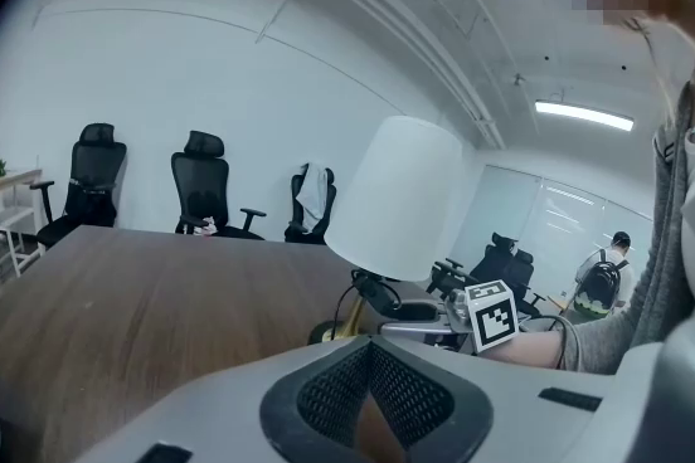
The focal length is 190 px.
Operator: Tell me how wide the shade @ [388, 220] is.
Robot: Around 4.6 inches, I'd say.
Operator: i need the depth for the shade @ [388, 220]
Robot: Roughly 7.5 inches.
